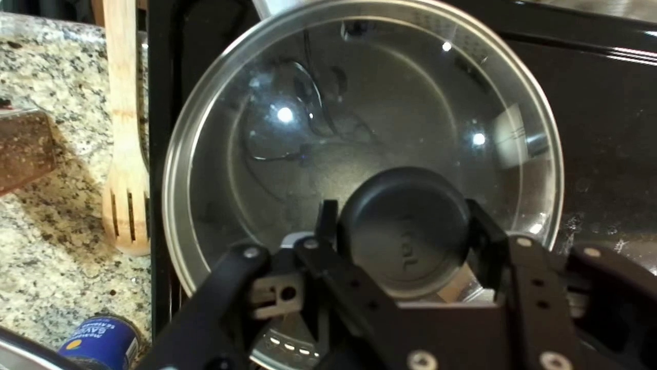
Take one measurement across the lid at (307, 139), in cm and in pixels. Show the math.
Actual span ≈ 18.3 cm
Edges: (167, 158), (549, 109)
Apparent span = √((549 − 167)² + (158 − 109)²) = 385 px
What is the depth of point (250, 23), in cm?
26.7
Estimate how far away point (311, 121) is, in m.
0.207
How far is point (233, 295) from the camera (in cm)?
9.7
